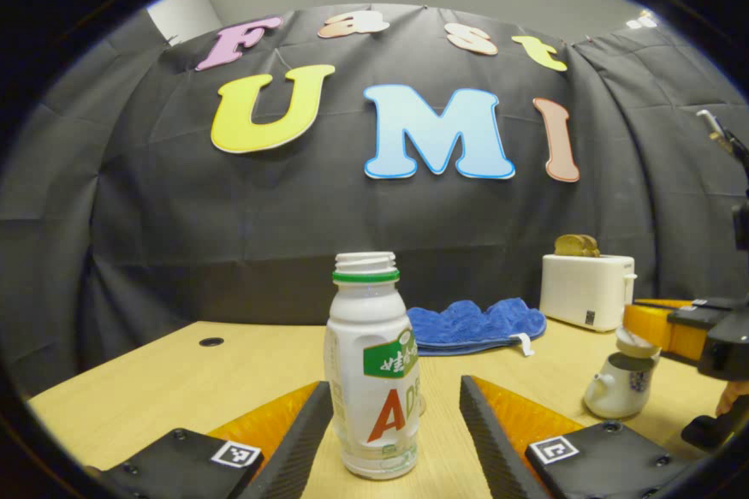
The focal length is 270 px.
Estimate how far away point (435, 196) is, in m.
0.579
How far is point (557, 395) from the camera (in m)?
0.258
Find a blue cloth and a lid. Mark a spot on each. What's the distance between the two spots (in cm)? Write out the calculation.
Blue cloth: pixel (459, 331), depth ≈ 45.7 cm
Lid: pixel (364, 267), depth ≈ 15.8 cm
Difference in the image plane ≈ 18.9 cm
Depth difference = 45.7 − 15.8 = 29.9 cm
Total distance = √(difference in the image plane² + depth difference²) = √(18.9² + 29.9²) = 35.4 cm
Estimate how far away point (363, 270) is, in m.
0.158
